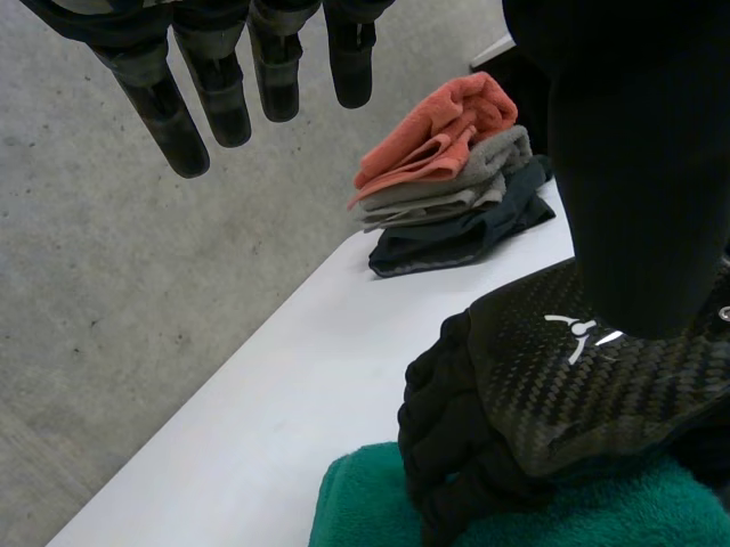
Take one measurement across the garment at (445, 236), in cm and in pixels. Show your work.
True span ≈ 23.4 cm
Edge pixels: (374, 271), (535, 194)
Span in the image = sqrt((535 - 374)^2 + (271 - 194)^2) = 178 px
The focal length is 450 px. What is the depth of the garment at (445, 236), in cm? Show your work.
Distance from the camera = focal length * true span / span in the image = 450 * 23.4 / 178 = 59.2 cm
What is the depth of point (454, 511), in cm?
17.0
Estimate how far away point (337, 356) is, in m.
0.520
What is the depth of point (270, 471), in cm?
39.6
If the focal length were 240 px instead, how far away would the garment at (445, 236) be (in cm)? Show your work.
Distance from the camera = focal length * true span / span in the image = 240 * 23.4 / 178 = 31.6 cm
